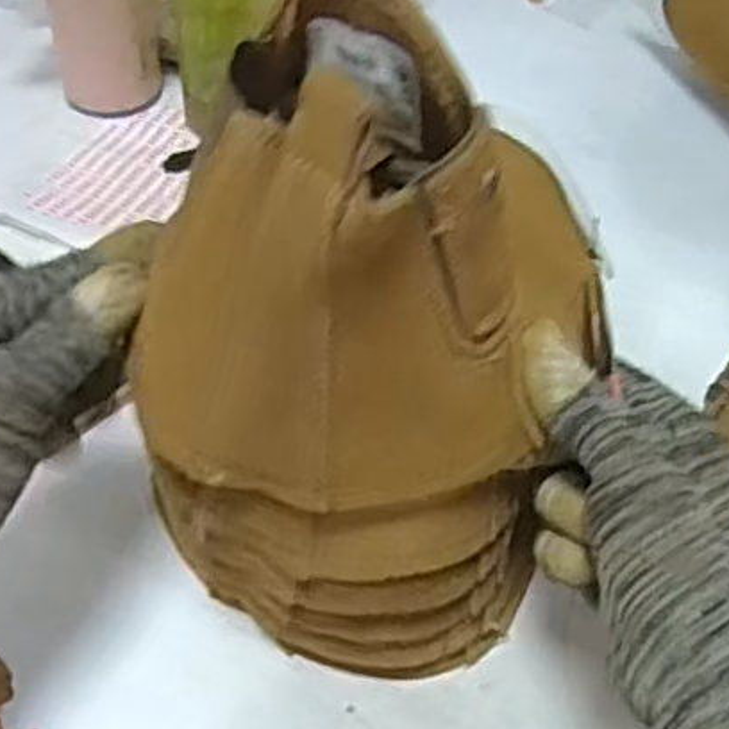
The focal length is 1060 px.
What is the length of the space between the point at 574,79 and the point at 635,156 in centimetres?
8.7

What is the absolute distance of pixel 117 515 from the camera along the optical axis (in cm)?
49.0

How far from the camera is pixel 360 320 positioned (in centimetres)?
29.6

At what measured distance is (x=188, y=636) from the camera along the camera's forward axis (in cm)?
45.9

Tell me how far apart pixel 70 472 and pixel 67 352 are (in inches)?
6.61

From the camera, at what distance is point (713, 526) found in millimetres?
305

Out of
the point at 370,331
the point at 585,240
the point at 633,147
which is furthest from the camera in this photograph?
the point at 633,147

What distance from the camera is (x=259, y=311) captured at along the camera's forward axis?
29.7 centimetres

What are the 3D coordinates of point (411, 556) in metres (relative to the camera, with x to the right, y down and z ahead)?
(0.017, 0.067, 0.375)

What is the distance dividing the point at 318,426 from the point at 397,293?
51 mm

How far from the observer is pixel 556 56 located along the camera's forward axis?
2.674ft

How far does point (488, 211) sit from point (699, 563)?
0.380 ft

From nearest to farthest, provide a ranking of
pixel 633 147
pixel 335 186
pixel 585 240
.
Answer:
1. pixel 335 186
2. pixel 585 240
3. pixel 633 147

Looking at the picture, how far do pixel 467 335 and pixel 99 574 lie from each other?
0.243m

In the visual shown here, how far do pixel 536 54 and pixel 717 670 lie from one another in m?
0.617

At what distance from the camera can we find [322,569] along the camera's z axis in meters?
0.374

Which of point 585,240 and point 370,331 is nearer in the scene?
point 370,331

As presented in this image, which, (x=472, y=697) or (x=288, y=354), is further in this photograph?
(x=472, y=697)

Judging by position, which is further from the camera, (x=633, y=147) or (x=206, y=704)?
(x=633, y=147)

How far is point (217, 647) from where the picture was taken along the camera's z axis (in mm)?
455

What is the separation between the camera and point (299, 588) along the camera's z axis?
0.388 metres

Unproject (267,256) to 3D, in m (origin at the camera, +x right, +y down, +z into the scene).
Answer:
(-0.026, -0.029, 0.287)

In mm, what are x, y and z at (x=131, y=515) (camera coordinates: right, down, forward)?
(-105, 68, 491)
